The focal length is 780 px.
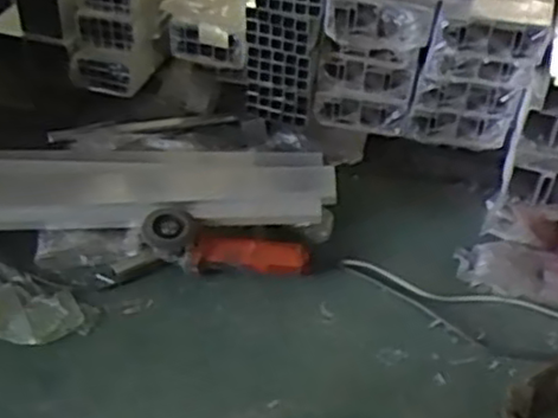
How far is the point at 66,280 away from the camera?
4.407 feet

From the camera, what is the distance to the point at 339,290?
52.21 inches

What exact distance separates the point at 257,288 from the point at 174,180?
24.9 centimetres

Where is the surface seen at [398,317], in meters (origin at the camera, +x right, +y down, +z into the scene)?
(0.197, 0.180, 1.288)

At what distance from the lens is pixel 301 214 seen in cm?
132.5

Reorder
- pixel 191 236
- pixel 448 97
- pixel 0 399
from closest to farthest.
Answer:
pixel 0 399 < pixel 191 236 < pixel 448 97

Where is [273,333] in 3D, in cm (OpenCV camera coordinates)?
(-1.0, 20.1, 125.3)

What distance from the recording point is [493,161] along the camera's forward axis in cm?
151.6

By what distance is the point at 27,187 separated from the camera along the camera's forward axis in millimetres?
1402

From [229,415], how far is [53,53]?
2.950 feet

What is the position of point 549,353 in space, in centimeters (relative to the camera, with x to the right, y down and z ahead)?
(42.3, 22.7, 123.2)

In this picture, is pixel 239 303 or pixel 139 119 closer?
pixel 239 303

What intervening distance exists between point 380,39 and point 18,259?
2.451ft

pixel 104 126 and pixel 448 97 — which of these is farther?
pixel 104 126

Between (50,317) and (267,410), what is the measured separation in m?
0.391

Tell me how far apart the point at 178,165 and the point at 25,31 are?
1.646 feet

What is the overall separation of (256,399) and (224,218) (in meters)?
0.322

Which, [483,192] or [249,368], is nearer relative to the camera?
[249,368]

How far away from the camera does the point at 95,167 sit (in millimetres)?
1421

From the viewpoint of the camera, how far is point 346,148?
158.5 centimetres

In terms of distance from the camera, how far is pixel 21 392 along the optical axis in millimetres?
1150

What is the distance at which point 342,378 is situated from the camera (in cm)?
120.8

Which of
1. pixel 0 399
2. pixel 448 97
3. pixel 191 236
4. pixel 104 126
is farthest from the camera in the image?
pixel 104 126
